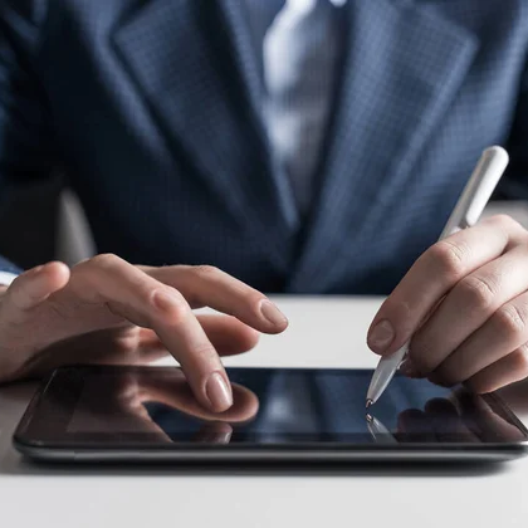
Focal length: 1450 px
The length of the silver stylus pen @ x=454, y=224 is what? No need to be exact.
Approximately 14 cm.

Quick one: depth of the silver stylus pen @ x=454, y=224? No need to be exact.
I'd estimate 71 cm.

